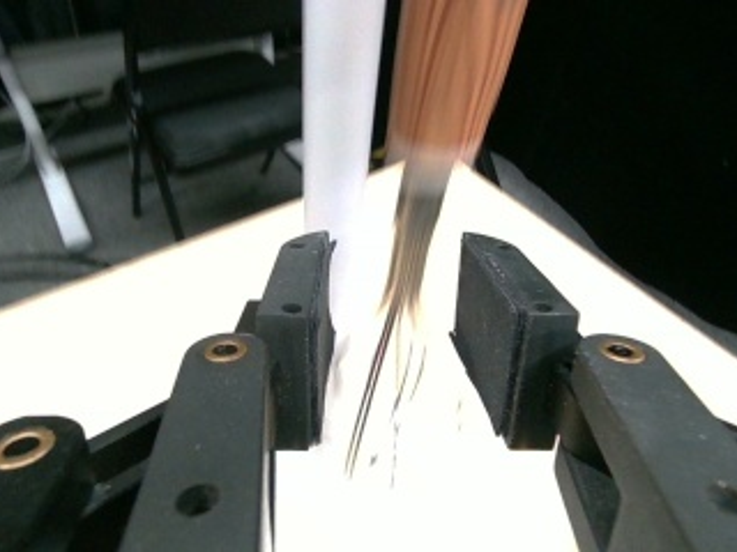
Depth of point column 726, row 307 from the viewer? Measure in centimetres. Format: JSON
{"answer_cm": 116.1}

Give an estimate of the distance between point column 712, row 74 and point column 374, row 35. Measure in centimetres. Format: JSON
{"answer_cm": 118.8}

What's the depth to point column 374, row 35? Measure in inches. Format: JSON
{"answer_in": 4.7}

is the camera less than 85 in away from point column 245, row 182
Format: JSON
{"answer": true}

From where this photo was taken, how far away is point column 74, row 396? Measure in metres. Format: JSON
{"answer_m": 0.380}

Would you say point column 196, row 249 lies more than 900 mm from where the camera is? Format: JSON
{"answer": false}

